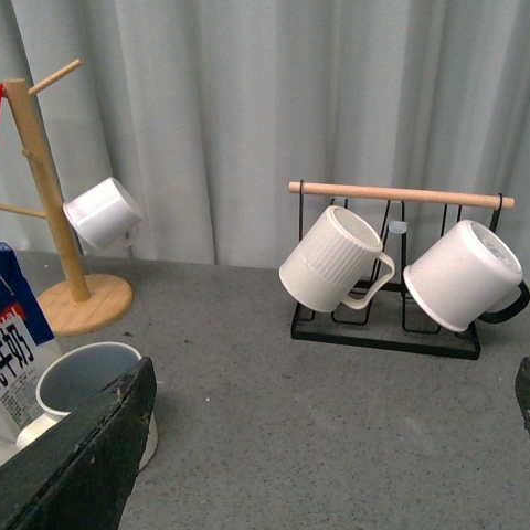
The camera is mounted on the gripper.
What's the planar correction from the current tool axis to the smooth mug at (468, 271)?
Right by 166 mm; down by 147 mm.
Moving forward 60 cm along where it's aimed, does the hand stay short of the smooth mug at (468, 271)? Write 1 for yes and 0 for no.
0
